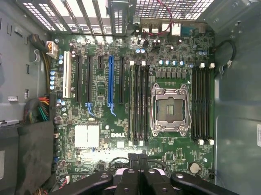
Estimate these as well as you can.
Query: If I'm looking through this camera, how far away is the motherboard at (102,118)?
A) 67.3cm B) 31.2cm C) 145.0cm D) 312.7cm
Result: B
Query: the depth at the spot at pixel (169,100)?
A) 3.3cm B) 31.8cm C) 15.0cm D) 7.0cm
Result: B
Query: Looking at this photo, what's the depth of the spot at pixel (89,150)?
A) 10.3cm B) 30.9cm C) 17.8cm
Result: B
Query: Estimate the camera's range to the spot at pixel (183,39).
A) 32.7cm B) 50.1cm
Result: A
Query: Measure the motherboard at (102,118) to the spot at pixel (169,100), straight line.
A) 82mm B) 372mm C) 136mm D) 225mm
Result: C
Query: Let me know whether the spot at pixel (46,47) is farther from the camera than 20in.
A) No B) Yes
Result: A
